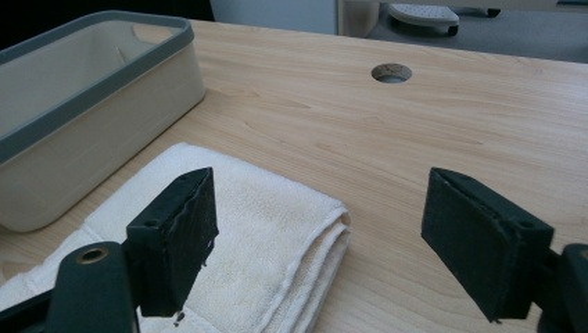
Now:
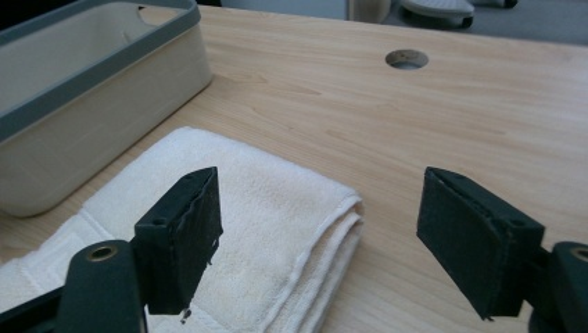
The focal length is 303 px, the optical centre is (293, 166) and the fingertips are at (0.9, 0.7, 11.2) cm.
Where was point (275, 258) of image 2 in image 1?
[268, 267]
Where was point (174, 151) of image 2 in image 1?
[171, 168]
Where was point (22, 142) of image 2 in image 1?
[25, 161]
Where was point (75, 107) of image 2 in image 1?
[75, 126]
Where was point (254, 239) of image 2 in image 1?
[248, 250]
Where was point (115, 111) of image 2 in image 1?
[113, 128]
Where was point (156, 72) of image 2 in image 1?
[152, 90]
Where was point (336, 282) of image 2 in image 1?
[325, 288]
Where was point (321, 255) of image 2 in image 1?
[310, 264]
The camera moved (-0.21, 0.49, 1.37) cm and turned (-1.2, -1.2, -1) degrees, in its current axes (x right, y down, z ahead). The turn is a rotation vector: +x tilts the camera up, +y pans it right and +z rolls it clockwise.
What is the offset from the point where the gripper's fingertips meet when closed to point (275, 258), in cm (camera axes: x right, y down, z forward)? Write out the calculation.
In image 1: (268, 267)
Lens distortion: small
Without the rotation = (268, 267) rotated by (1.2, 1.2, 1) degrees = (273, 259)
Shift in x = 273 - 275 = -2 px, too small to triangulate
Estimated depth ≈ 15.6 cm
Right of the camera = (x - centre x) * depth / focal length = (275 - 293) * 15.6 / 303 = -0.9 cm
Down from the camera = (y - centre y) * depth / focal length = (258 - 166) * 15.6 / 303 = 4.7 cm
Offset = (right, down, depth) - fingertips = (-0.9, 4.7, 15.6) - (0.9, 0.7, 11.2) = (-1.8, 4.0, 4.4) cm
Would closing now pinch that exact spot? no
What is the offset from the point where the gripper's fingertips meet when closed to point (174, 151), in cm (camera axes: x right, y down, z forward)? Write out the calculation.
In image 1: (171, 168)
Lens distortion: small
Without the rotation = (171, 168) rotated by (1.2, 1.2, 1) degrees = (178, 160)
Shift in y = 160 - 151 = 9 px, too small to triangulate
Estimated depth ≈ 20.4 cm
Right of the camera = (x - centre x) * depth / focal length = (174 - 293) * 20.4 / 303 = -8.0 cm
Down from the camera = (y - centre y) * depth / focal length = (151 - 166) * 20.4 / 303 = -1.0 cm
Offset = (right, down, depth) - fingertips = (-8.0, -1.0, 20.4) - (0.9, 0.7, 11.2) = (-8.9, -1.7, 9.2) cm
Would closing now pinch that exact spot? no
